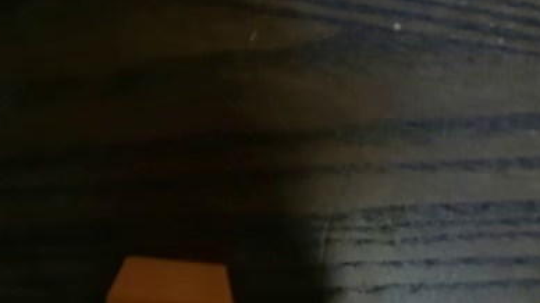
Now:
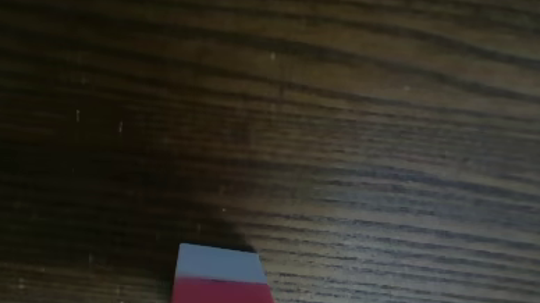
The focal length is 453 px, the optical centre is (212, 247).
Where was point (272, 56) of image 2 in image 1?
out of view
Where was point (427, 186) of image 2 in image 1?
out of view
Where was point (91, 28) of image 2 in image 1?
out of view
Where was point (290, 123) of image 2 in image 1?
out of view
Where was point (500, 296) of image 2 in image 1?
out of view
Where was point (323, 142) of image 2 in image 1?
out of view
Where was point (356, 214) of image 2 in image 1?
out of view
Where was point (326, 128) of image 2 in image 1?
out of view
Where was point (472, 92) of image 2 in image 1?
out of view
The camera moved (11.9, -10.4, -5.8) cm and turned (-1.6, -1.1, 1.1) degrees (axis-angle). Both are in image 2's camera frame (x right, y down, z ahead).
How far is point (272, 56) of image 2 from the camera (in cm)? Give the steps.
In image 1: out of view, so can't triangulate
Estimated depth ≈ 13.1 cm
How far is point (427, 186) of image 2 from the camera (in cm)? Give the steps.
In image 1: out of view, so can't triangulate
Estimated depth ≈ 14.3 cm
